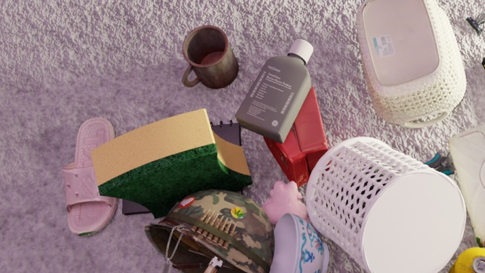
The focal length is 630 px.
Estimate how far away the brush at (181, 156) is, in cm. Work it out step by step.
Edge pixels: (98, 193), (241, 146)
Actual span across the view ≈ 25.4 cm
Apparent span = √((241 − 98)² + (193 − 146)²) = 151 px
Depth = focal length × actual span / apparent span = 630 × 25.4 / 151 = 106.0 cm
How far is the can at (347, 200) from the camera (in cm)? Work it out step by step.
Edge pixels: (311, 174), (394, 174)
Actual span across the view ≈ 14.8 cm
Apparent span = 394 − 311 = 83 px
Depth = focal length × actual span / apparent span = 630 × 14.8 / 83 = 112.3 cm
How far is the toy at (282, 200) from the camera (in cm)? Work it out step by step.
Edge pixels: (261, 207), (306, 207)
Actual span across the view ≈ 8.0 cm
Apparent span = 306 − 261 = 45 px
Depth = focal length × actual span / apparent span = 630 × 8.0 / 45 = 112.0 cm
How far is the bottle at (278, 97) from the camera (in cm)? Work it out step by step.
Edge pixels: (306, 40), (255, 133)
Actual span across the view ≈ 17.6 cm
Apparent span = √((306 − 255)² + (133 − 40)²) = 106 px
Depth = focal length × actual span / apparent span = 630 × 17.6 / 106 = 104.6 cm
